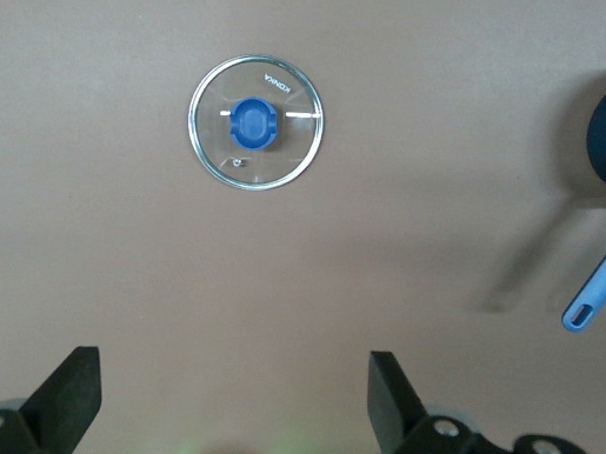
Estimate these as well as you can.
1. What's the blue knob at <253, 114>'s width?
54 mm
2. How far into the scene is the blue knob at <253, 114>, counting from the camera?
534 mm
